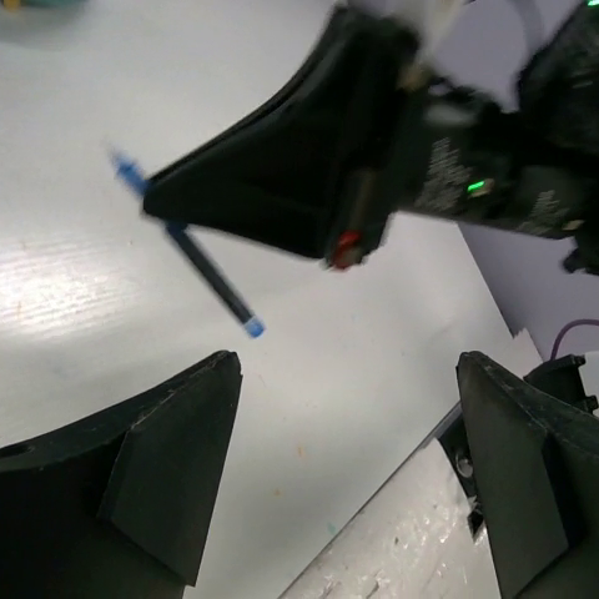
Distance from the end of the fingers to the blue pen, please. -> approx. 144 mm
